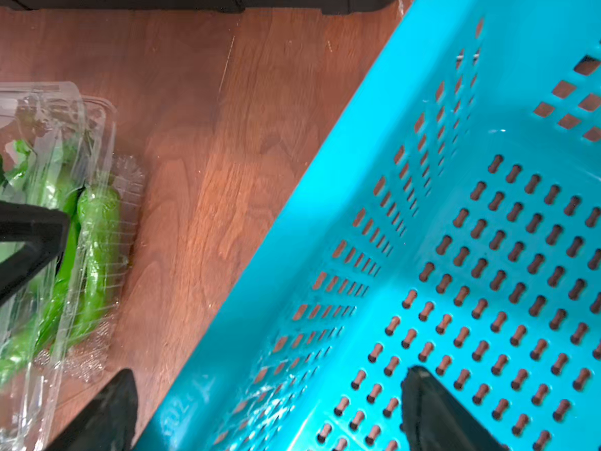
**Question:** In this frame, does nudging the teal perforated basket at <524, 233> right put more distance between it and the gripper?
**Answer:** yes

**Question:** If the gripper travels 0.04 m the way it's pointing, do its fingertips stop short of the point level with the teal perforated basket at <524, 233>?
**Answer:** yes

